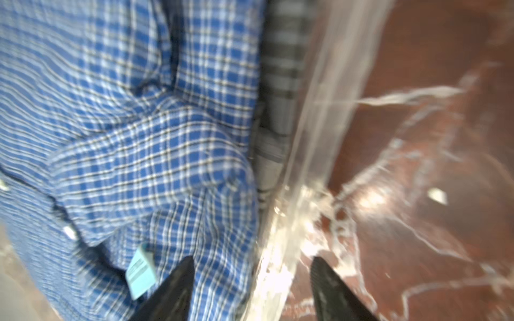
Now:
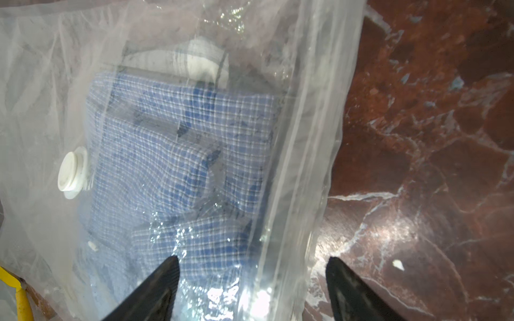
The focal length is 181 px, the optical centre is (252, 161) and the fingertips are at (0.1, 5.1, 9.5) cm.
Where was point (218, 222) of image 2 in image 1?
[177, 118]
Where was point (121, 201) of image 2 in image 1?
[25, 104]
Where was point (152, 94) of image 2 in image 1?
out of view
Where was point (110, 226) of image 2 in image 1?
[19, 150]
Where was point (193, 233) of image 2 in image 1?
[137, 143]
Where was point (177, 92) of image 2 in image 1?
out of view
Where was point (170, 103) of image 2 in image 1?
out of view
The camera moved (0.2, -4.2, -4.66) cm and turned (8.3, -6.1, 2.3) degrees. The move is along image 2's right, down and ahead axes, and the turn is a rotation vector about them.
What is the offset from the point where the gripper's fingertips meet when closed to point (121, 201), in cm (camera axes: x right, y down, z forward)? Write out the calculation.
In image 1: (25, 104)
Lens distortion: small, but non-square pixels can throw off triangulation
Estimated depth ≈ 16.1 cm
Right of the camera ≈ -11.7 cm
Down from the camera ≈ 3.3 cm
Offset = (right, down, depth) − fingertips = (-11.7, 3.3, 16.1) − (0.1, 5.1, 9.5) = (-11.8, -1.8, 6.6) cm
Between the fingers? no
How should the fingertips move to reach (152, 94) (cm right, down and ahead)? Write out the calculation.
In image 1: out of view, so can't triangulate
Estimated depth ≈ 13.5 cm
Right of the camera ≈ -7.5 cm
Down from the camera ≈ -4.7 cm
Offset = (right, down, depth) − fingertips = (-7.5, -4.7, 13.5) − (0.1, 5.1, 9.5) = (-7.6, -9.8, 4.0) cm
Between the fingers? no
